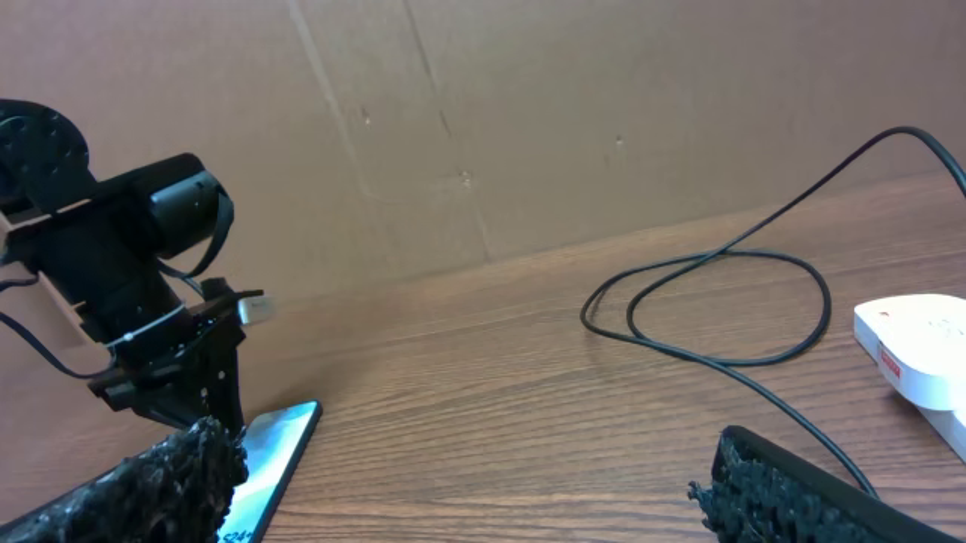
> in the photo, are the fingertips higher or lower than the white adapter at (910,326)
The fingertips are lower in the photo.
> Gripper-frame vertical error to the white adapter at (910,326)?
In the tool frame, the vertical correction needed to align with the white adapter at (910,326) is 0.078 m down.
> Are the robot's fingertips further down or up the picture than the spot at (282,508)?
The robot's fingertips are further up in the picture.
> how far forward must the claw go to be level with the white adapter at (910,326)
For the fingertips to be even with the white adapter at (910,326), the arm must advance 0.175 m.
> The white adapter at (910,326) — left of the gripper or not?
no
